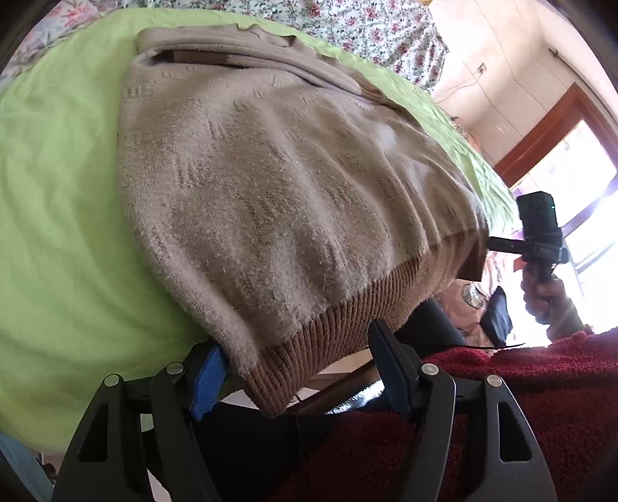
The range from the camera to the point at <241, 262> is 10.0 cm.
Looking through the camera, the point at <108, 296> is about 8.4 cm away.
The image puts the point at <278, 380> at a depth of 10.1 cm.
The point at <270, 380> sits 9.9 cm from the camera.
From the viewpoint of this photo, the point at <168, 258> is 8.9 cm away.
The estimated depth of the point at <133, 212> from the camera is 8.8 cm.
